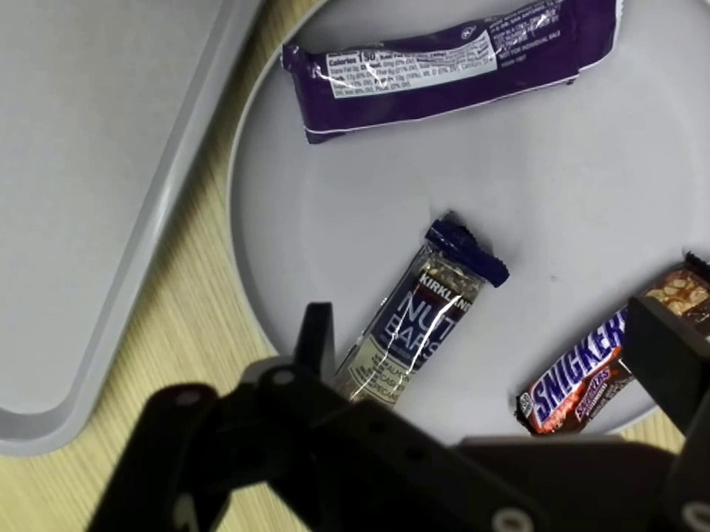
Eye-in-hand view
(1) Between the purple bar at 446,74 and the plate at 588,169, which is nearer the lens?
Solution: The purple bar, it seems.
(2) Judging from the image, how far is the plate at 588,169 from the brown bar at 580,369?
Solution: 10.0 centimetres or so.
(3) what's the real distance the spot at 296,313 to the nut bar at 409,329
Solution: 6.5 centimetres
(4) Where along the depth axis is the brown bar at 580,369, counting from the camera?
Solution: Roughly 26.8 centimetres.
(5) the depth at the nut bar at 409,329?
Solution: It's about 26.9 centimetres away.
